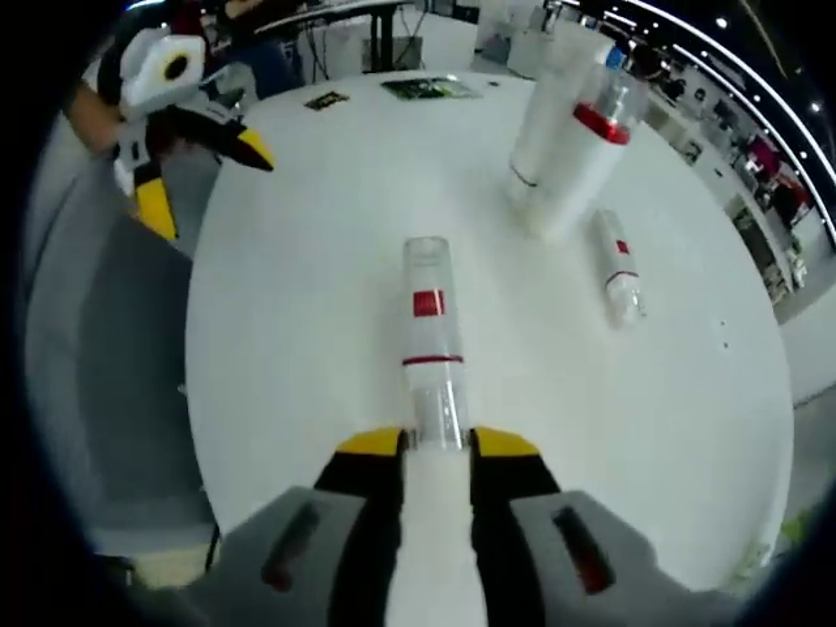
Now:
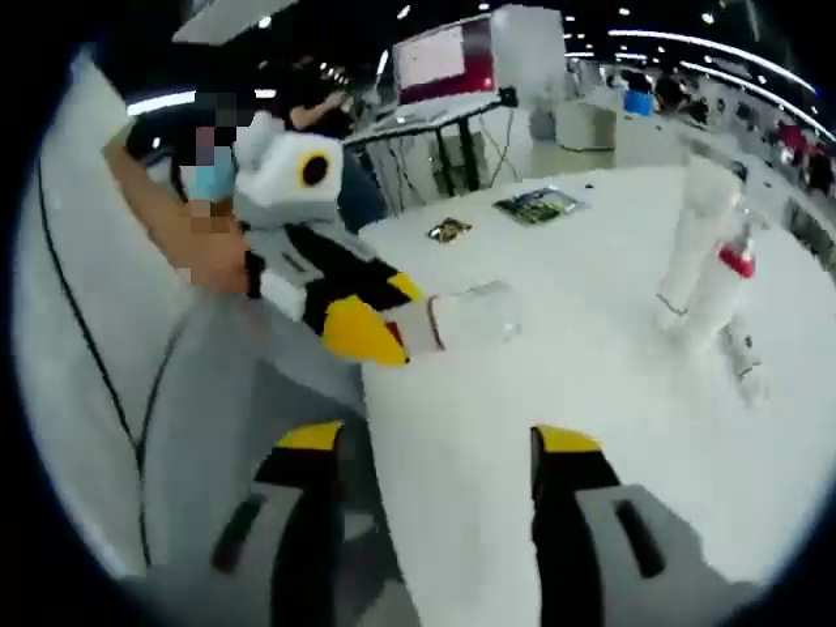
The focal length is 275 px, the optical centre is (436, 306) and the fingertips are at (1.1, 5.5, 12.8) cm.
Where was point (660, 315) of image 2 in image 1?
[510, 188]
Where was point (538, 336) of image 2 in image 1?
[371, 197]
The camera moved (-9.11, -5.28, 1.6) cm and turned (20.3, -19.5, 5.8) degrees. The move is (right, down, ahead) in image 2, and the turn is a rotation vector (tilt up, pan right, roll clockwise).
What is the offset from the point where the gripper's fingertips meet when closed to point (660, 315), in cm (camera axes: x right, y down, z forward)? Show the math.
In image 1: (510, 188)
Lens distortion: too large to triangulate
Depth by eye ≈ 22.5 cm
Right of the camera ≈ 24.3 cm
Down from the camera ≈ 1.0 cm
Offset = (right, down, depth) - fingertips = (24.3, 1.0, 22.5) - (1.1, 5.5, 12.8) = (23.2, -4.5, 9.7) cm
Between the fingers? no
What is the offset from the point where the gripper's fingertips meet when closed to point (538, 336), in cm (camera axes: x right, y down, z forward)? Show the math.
In image 1: (371, 197)
Lens distortion: too large to triangulate
Depth by eye ≈ 26.9 cm
Right of the camera ≈ 10.5 cm
Down from the camera ≈ 3.1 cm
Offset = (right, down, depth) - fingertips = (10.5, 3.1, 26.9) - (1.1, 5.5, 12.8) = (9.4, -2.4, 14.1) cm
Between the fingers? no
